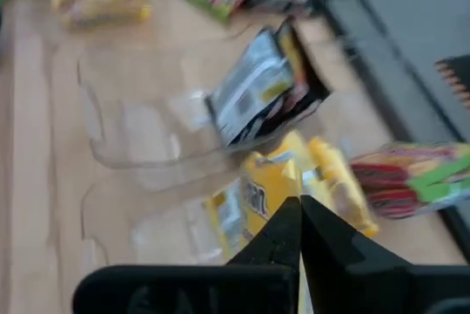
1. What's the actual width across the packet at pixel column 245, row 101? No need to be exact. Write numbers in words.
five inches
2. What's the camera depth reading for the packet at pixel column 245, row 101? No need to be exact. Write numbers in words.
fourteen inches
